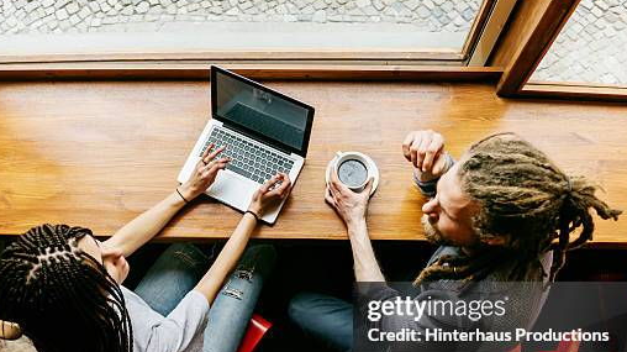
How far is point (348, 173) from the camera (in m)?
1.565
